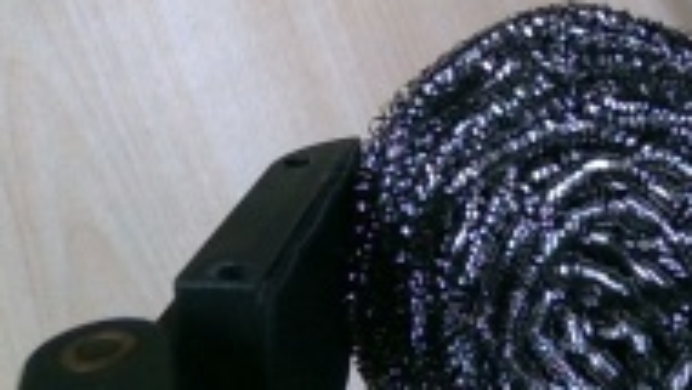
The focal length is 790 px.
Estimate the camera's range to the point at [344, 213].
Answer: ~8.5 centimetres
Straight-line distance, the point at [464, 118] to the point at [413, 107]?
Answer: ~0.6 centimetres
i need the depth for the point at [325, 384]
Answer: ~8.3 centimetres
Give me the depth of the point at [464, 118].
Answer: ~7.1 centimetres
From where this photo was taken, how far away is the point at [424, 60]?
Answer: ~18.7 centimetres
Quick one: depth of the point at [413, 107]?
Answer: ~7.5 centimetres
